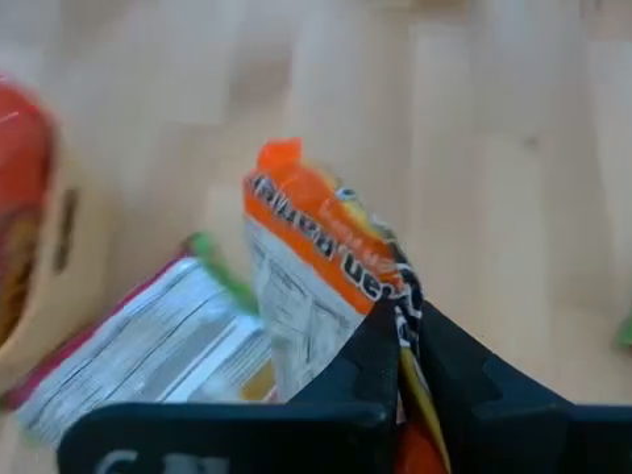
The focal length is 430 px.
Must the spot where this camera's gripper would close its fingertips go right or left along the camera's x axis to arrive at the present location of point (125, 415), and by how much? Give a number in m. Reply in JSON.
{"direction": "left", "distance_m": 0.037}

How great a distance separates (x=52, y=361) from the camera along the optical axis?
0.24 metres

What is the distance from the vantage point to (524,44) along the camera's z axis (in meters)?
0.33

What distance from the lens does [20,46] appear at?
35.0cm

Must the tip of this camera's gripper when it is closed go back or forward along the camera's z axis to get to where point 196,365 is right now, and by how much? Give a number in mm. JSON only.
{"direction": "forward", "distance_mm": 126}

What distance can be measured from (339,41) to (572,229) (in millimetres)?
225

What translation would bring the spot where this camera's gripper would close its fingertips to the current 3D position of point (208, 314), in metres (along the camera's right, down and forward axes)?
(-0.080, 0.022, 0.135)

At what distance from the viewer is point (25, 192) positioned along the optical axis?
0.684ft

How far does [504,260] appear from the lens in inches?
10.80

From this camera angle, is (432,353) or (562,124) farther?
(562,124)

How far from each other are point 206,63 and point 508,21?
244 mm

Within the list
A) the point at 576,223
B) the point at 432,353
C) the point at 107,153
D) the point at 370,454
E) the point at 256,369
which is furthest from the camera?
the point at 107,153

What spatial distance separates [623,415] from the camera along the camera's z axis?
0.107 ft

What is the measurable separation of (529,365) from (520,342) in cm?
1.4

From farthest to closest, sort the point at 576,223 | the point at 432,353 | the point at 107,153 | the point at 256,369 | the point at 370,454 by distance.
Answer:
1. the point at 107,153
2. the point at 576,223
3. the point at 256,369
4. the point at 432,353
5. the point at 370,454

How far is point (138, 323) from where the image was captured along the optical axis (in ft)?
0.80

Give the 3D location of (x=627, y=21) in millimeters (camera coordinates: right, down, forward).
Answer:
(258, -179, 327)

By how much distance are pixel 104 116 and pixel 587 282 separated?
1.180 ft

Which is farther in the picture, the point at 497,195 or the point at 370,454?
the point at 497,195

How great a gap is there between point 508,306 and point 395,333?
21.4 cm

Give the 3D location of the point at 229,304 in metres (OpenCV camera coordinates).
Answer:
(-0.048, 0.039, 0.248)

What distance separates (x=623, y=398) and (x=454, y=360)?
25.2cm

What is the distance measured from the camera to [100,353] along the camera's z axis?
240 mm

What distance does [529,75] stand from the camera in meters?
0.32

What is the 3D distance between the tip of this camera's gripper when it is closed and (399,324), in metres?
0.02

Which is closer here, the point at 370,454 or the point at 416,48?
the point at 370,454

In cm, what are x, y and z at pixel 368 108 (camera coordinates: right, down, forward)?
(3.9, -9.6, 31.6)
